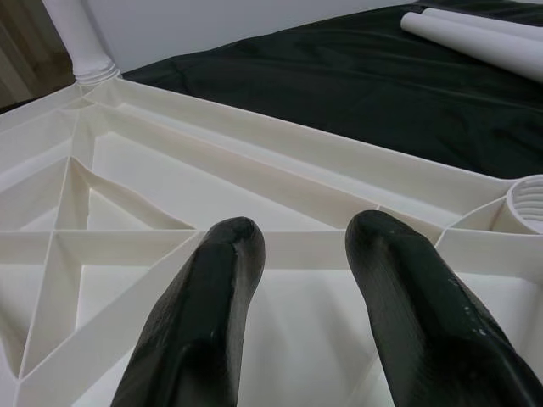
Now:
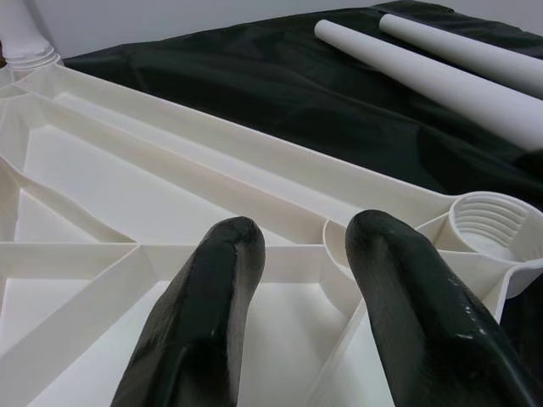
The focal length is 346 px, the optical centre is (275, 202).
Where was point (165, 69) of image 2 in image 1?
[213, 75]
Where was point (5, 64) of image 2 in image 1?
[75, 80]
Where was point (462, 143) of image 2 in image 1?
[522, 128]
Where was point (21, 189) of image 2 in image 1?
[91, 188]
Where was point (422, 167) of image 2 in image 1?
[478, 154]
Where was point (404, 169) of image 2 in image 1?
[457, 156]
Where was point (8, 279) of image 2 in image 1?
[83, 265]
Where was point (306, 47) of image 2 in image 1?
[349, 46]
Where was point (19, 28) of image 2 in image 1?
[86, 48]
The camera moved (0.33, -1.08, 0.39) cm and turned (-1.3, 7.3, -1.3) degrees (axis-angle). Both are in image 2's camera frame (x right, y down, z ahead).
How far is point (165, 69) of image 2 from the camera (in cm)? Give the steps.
Match in image 1: (213, 75)
Lens distortion: small
With the camera's turn undone = (213, 75) rotated by (1.3, -7.3, 1.3) degrees = (169, 60)
Disparity in y = 60 − 69 = -9 px, too small to triangulate
Estimated depth ≈ 38.3 cm
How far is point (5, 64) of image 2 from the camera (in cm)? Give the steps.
Match in image 1: (75, 80)
Lens distortion: small
With the camera's turn undone = (75, 80) rotated by (1.3, -7.3, 1.3) degrees = (12, 54)
Disparity in y = 54 − 64 = -10 px
Pixels from centre = 54 − 202 = -148 px
Depth = (focal length × move down − pixels from centre × move ahead) / disparity = (346 × (-1.08) − (-148) × 0.39) / (-10) = (-373.68 − (-57.72)) / (-10) = -315.96 / (-10) = 31.6 cm
